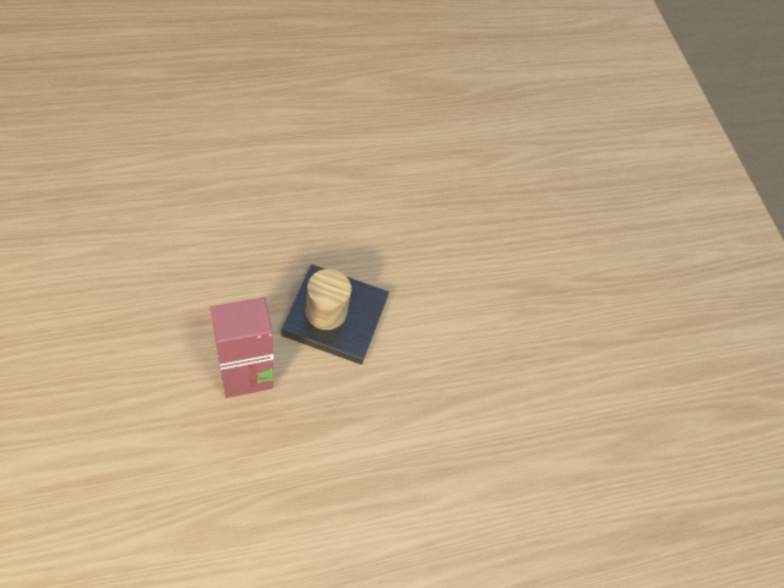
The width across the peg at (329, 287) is 2.9 cm.
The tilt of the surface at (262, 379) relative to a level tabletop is 90°.
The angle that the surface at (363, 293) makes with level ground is 0°.
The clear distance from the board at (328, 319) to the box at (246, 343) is 1.9 cm.
